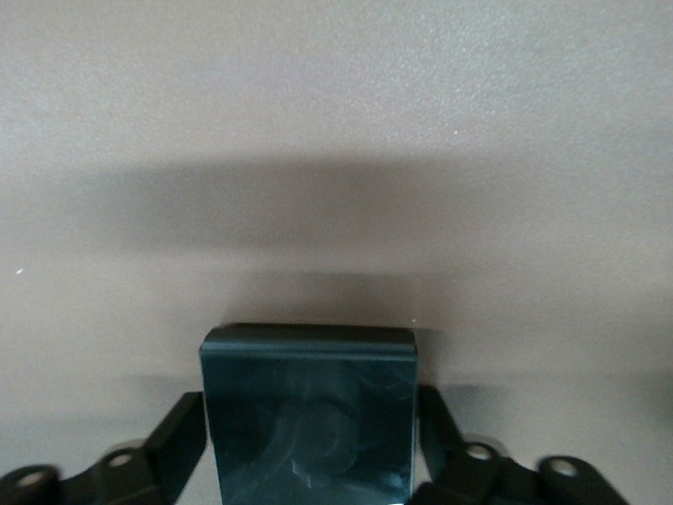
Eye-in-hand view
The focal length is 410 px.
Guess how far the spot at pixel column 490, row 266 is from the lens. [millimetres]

About 131 millimetres.

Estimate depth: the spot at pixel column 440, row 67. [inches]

About 4.6 inches.

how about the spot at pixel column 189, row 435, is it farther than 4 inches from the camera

Yes.

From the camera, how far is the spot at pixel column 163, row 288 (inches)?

About 5.8 inches.

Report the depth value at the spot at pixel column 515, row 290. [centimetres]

About 13.2 centimetres.

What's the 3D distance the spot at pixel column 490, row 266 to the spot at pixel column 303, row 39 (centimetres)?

About 9.0 centimetres.

